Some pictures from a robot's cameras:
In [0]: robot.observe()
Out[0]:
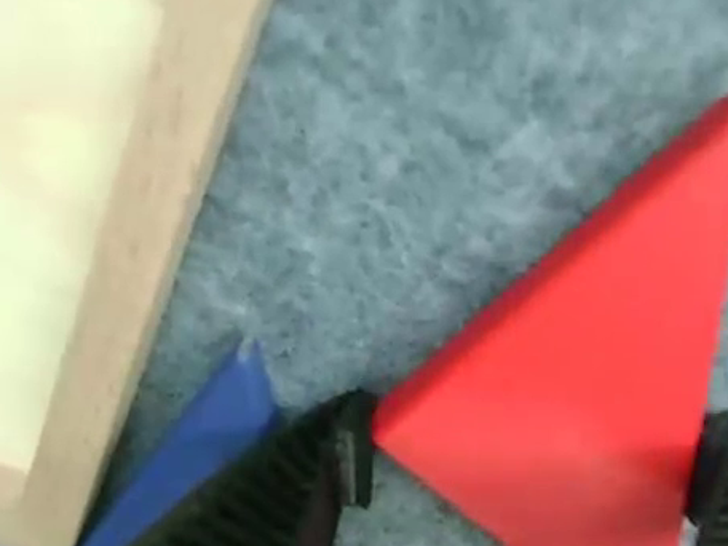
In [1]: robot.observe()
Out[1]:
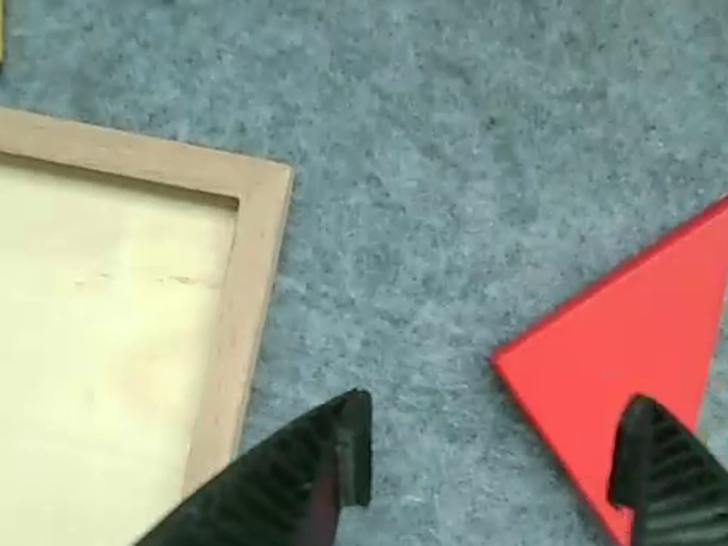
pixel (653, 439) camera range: 10 cm.
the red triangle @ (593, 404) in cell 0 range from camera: 10 cm.
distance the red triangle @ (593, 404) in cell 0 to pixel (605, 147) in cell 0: 4 cm.
